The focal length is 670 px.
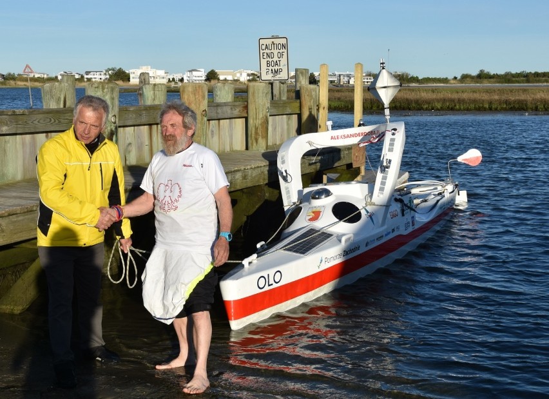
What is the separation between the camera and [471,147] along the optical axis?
31.7 meters

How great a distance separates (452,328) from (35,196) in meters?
5.33

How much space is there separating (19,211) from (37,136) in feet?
6.50

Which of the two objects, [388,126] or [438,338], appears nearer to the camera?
[438,338]

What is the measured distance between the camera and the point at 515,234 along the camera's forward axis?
13.7 m

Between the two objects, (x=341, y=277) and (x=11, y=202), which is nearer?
(x=11, y=202)

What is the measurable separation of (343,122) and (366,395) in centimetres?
4260

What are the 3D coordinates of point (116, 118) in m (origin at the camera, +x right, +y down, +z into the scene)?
(-2.24, -1.14, 9.41)

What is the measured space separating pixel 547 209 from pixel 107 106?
1323 centimetres

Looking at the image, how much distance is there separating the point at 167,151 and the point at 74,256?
1212 millimetres

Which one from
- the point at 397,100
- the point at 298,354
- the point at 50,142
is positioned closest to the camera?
the point at 50,142

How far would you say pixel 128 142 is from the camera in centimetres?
1012

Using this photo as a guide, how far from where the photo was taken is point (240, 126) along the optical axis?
1268 centimetres

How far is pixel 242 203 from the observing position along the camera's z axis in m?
11.9

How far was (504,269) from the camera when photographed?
36.8ft

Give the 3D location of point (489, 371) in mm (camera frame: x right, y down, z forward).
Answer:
(2261, 1810, 7000)

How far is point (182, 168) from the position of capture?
534 centimetres

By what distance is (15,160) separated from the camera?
28.1 ft

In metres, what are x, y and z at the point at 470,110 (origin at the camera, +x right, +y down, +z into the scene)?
(18.31, -8.33, 62.28)

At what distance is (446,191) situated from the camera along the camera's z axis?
48.5ft

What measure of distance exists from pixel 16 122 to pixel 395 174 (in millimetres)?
5631

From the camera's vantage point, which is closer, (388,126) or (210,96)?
(388,126)

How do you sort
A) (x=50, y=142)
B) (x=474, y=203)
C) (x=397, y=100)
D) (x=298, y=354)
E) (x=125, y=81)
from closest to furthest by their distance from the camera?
(x=50, y=142) → (x=298, y=354) → (x=474, y=203) → (x=125, y=81) → (x=397, y=100)
